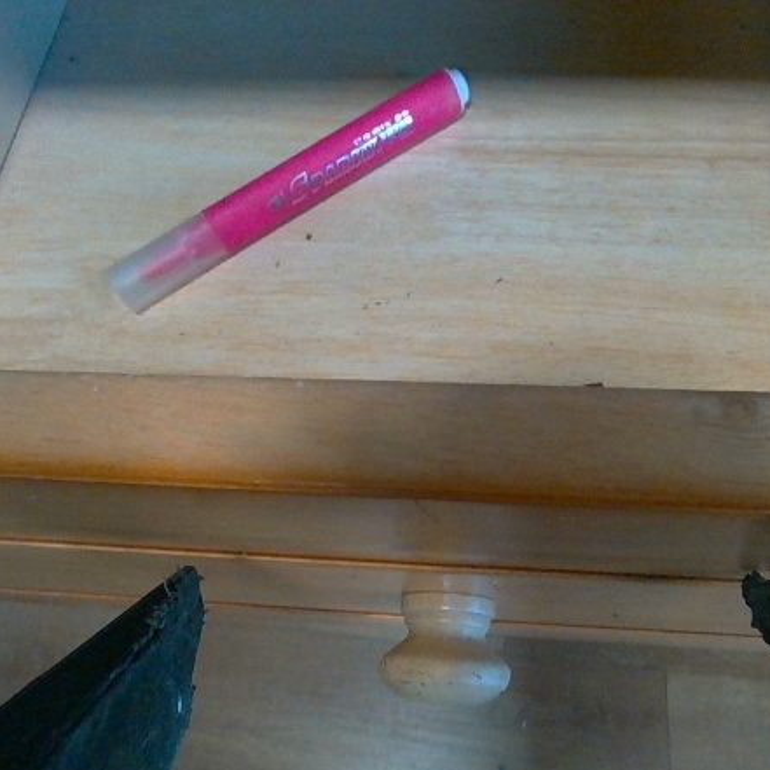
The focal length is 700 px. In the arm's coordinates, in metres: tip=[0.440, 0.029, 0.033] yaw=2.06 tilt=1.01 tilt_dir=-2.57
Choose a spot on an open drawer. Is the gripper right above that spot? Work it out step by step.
Open drawer: at (383, 439)
Going straight down, the gripper lands at: (471, 583)
Gap right in the picture ≈ -0.009 m
Gap up in the picture ≈ 0.009 m
Picture right, in the arm's axes = (cos(yaw), sin(yaw)) = (cos(2.06), sin(2.06)) = (-0.470, 0.883)
Picture up, in the arm's axes = (-sin(yaw), cos(yaw)) = (-0.883, -0.470)
Move = gap right · picture right + gap up · picture up = -0.009 · (-0.470, 0.883) + 0.009 · (-0.883, -0.470) = (-0.004, -0.012) m
New position = tip + move = (0.440, 0.029) + (-0.004, -0.012) = (0.436, 0.017) m
Length of the move = √((-0.004)² + (-0.012)²) = 0.013 m
Lined up (within 0.02 m)? 0.013 < 0.02, so yes
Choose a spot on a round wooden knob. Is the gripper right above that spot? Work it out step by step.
Round wooden knob: at (446, 645)
Going straight down, the gripper lands at: (471, 583)
Gap right in the picture ≈ -0.005 m
Gap up in the picture ≈ -0.004 m
Picture right, in the arm's axes = (cos(yaw), sin(yaw)) = (cos(2.06), sin(2.06)) = (-0.470, 0.883)
Picture up, in the arm's axes = (-sin(yaw), cos(yaw)) = (-0.883, -0.470)
Move = gap right · picture right + gap up · picture up = -0.005 · (-0.470, 0.883) + (-0.004) · (-0.883, -0.470) = (0.006, -0.003) m
New position = tip + move = (0.440, 0.029) + (0.006, -0.003) = (0.446, 0.026) m
Length of the move = √(0.006² + (-0.003)²) = 0.007 m
Lined up (within 0.02 m)? 0.007 < 0.02, so yes
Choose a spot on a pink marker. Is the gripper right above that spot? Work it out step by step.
Pink marker: at (295, 184)
Going straight down, the gripper lands at: (471, 583)
Gap right in the picture ≈ -0.053 m
Gap up in the picture ≈ 0.139 m
Picture right, in the arm's axes = (cos(yaw), sin(yaw)) = (cos(2.06), sin(2.06)) = (-0.470, 0.883)
Picture up, in the arm's axes = (-sin(yaw), cos(yaw)) = (-0.883, -0.470)
Move = gap right · picture right + gap up · picture up = -0.053 · (-0.470, 0.883) + 0.139 · (-0.883, -0.470) = (-0.098, -0.112) m
New position = tip + move = (0.440, 0.029) + (-0.098, -0.112) = (0.342, -0.083) m
Length of the move = √((-0.098)² + (-0.112)²) = 0.149 m
Lined up (within 0.02 m)? 0.149 ≥ 0.02, so no
